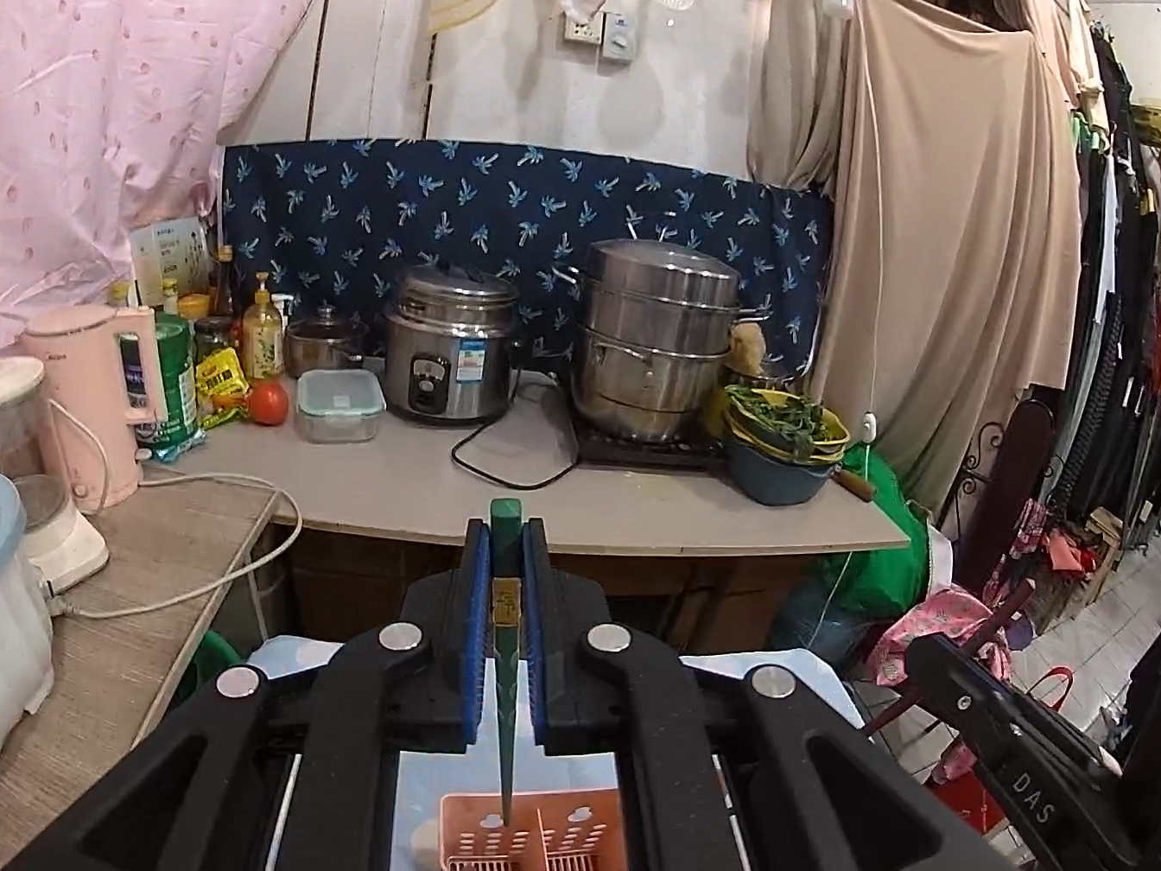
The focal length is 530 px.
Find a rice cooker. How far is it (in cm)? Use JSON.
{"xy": [447, 345], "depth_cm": 90.3}
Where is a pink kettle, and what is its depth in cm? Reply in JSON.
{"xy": [94, 401], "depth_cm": 50.8}
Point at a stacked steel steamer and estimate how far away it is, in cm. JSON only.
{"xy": [655, 335], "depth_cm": 82.9}
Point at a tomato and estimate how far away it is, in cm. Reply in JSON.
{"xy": [267, 401], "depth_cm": 87.2}
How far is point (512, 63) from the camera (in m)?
1.075
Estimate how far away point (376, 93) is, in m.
1.085
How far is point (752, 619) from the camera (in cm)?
95.1
